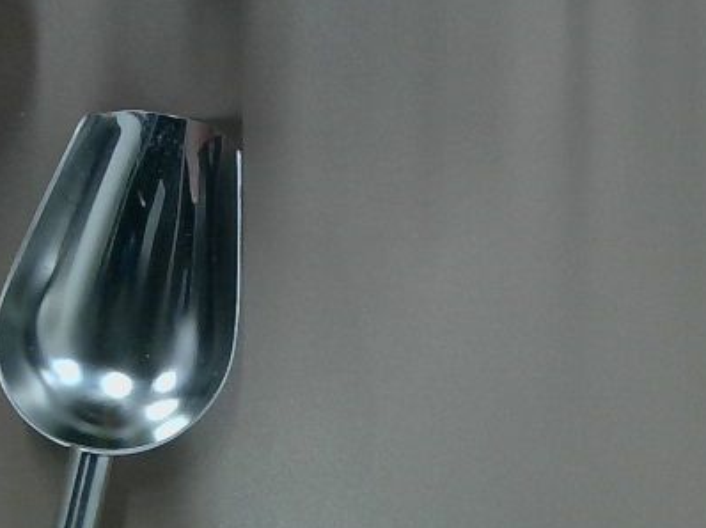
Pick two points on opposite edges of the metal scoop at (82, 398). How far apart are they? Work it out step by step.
Real span ≈ 8.2 cm
Edge pixels: (4, 392), (207, 409)
Span in the image = √((207 − 4)² + (409 − 392)²) = 204 px
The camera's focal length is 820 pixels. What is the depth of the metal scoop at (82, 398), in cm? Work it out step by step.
Depth = focal length × real span / span in the image = 820 × 8.2 / 204 = 33.0 cm
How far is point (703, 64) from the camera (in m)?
0.362
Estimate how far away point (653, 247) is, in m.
0.367
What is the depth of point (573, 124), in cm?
36.4
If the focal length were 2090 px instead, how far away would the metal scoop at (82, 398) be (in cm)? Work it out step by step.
Depth = focal length × real span / span in the image = 2090 × 8.2 / 204 = 84.0 cm
